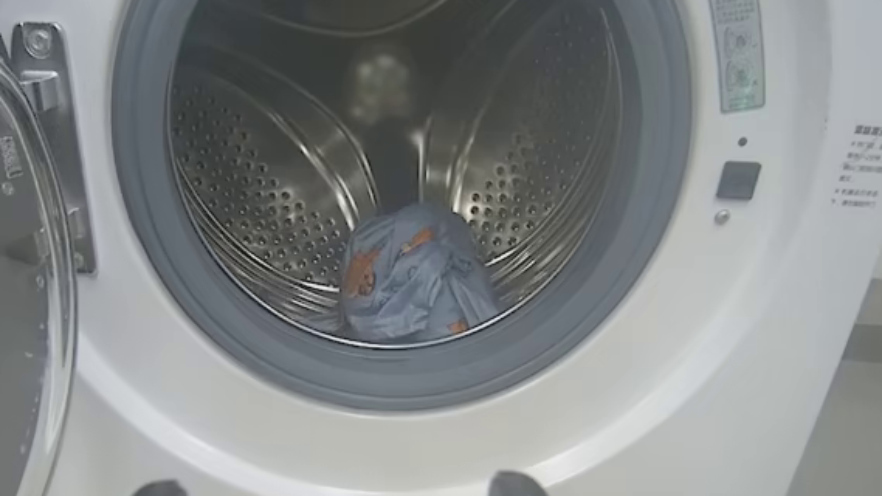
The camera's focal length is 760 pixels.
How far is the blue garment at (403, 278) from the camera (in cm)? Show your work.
Physical size: about 11.5 cm
Edges: (342, 299), (477, 254)
Size in pixels = sqrt((477 - 342)^2 + (299 - 254)^2) = 142 px
Distance = focal length * physical size / size in pixels = 760 * 11.5 / 142 = 61.5 cm
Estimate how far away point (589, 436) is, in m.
0.515
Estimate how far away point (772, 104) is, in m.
0.416
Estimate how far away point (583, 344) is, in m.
0.491
